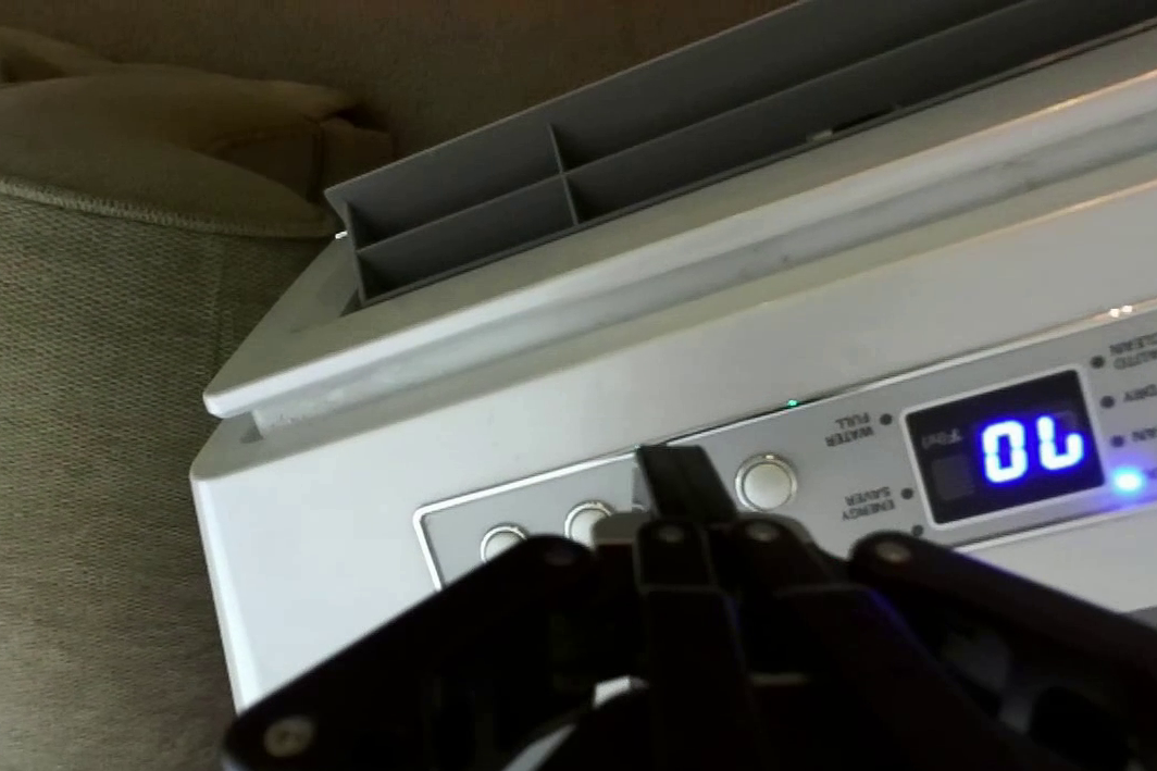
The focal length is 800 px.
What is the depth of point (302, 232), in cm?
42.2
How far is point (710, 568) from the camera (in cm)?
11.9
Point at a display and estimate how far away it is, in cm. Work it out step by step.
Position in the image: (1003, 442)
Edges: (990, 391), (1018, 505)
Apparent size = √((1018 − 990)² + (505 − 391)²) = 117 px
Actual size ≈ 3.0 cm
Depth = focal length × actual size / apparent size = 800 × 3.0 / 117 = 20.5 cm
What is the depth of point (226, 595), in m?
0.256
